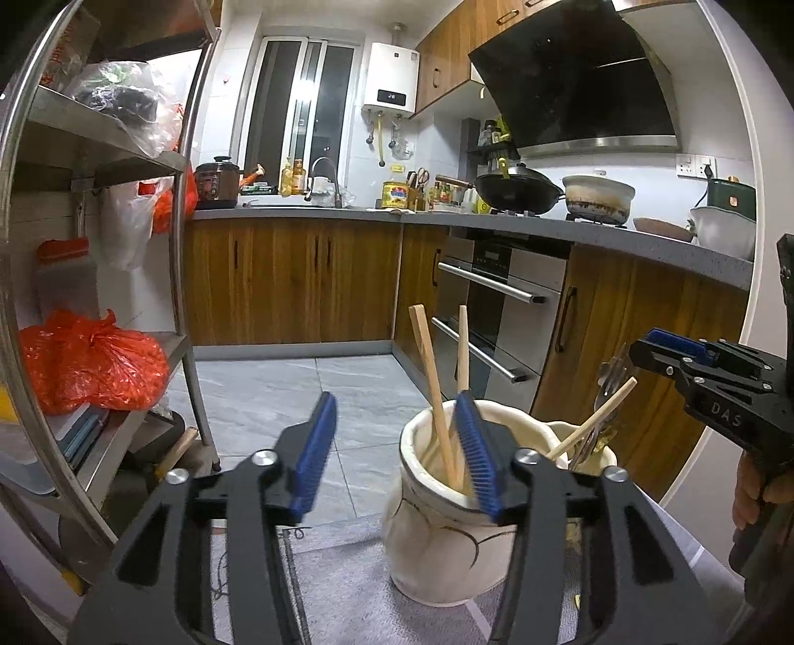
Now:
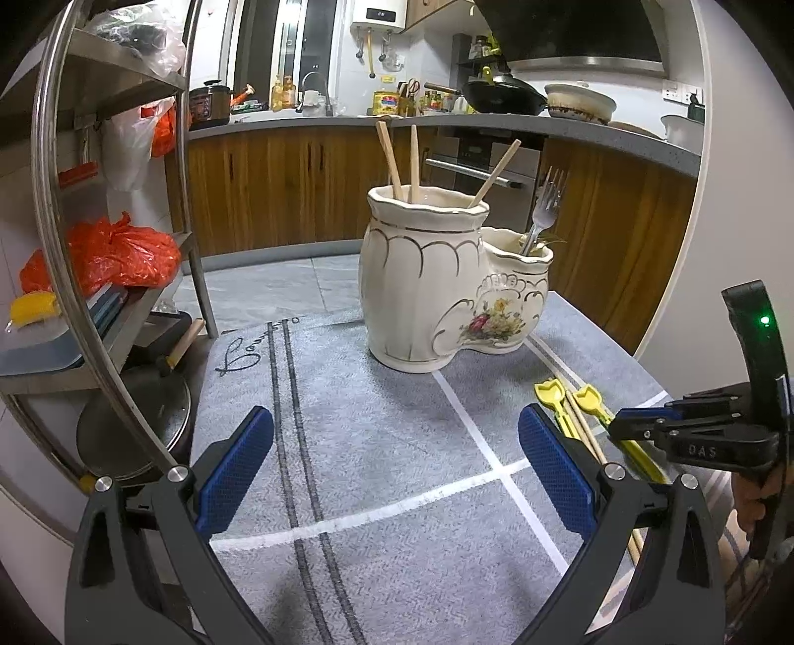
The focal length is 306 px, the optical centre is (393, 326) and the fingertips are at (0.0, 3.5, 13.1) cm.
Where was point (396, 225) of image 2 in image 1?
[445, 513]
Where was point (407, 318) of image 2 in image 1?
[446, 589]
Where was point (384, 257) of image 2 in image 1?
[425, 542]
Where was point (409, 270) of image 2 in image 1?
[457, 559]
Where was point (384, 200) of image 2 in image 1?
[431, 487]
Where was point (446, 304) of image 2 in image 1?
[493, 581]
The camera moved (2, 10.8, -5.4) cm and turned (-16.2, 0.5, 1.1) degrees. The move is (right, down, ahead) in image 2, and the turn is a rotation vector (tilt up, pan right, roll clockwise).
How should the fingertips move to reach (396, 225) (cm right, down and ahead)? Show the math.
In image 1: (445, 513)
Lens distortion: too large to triangulate
Depth by eye ~ 18.1 cm
Right of the camera ~ 0.2 cm
Down from the camera ~ -6.2 cm
Offset = (right, down, depth) - fingertips = (0.2, -6.2, 18.1) - (0.0, 3.5, 13.1) = (0.2, -9.7, 5.0) cm
Between the fingers? no
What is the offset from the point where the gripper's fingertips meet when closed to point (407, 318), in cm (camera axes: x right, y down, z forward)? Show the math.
In image 1: (446, 589)
Lens distortion: too large to triangulate
Depth by eye ~ 20.5 cm
Right of the camera = (x - centre x) * depth / focal length = (407 - 393) * 20.5 / 306 = 0.9 cm
Down from the camera = (y - centre y) * depth / focal length = (318 - 326) * 20.5 / 306 = -0.5 cm
Offset = (right, down, depth) - fingertips = (0.9, -0.5, 20.5) - (0.0, 3.5, 13.1) = (0.9, -4.0, 7.4) cm
Between the fingers? no
